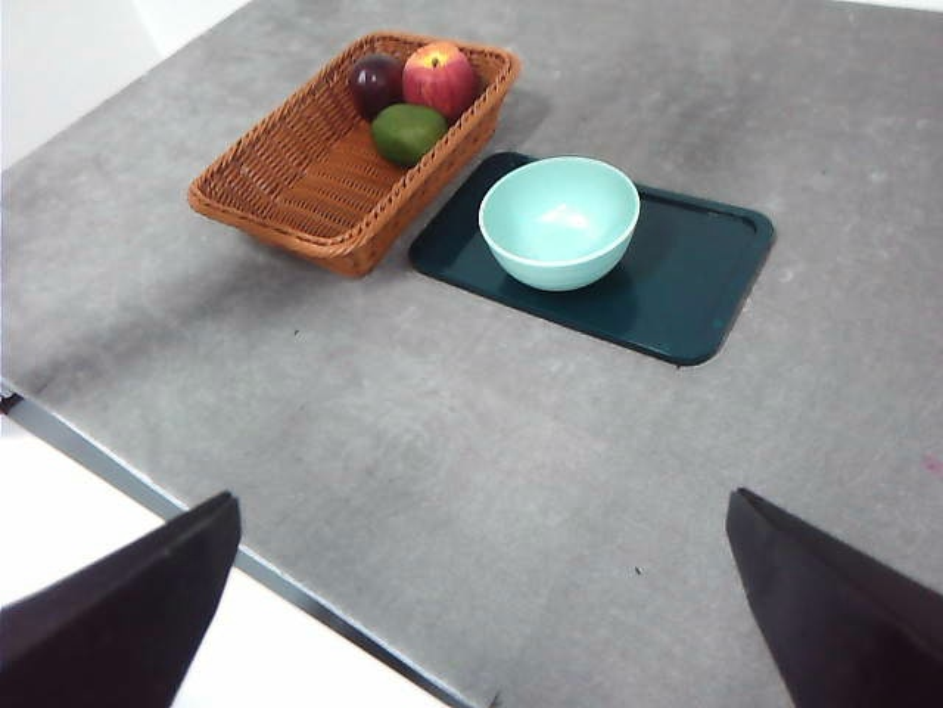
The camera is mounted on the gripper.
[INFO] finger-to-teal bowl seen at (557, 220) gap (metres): 0.45
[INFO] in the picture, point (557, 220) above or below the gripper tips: above
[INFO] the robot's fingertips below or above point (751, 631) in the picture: above
